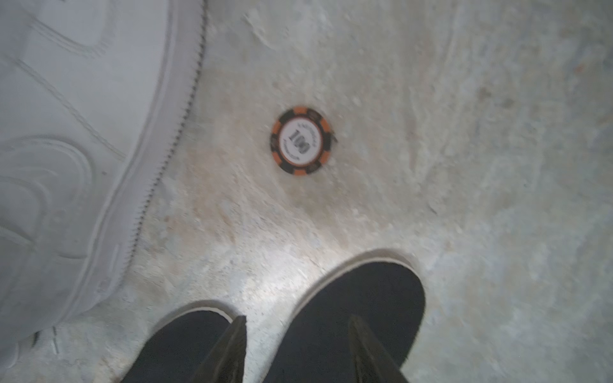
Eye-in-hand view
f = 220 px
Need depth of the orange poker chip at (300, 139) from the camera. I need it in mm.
141 millimeters
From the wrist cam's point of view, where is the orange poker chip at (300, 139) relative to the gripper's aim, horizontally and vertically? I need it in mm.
right 1 millimeter, up 59 millimeters
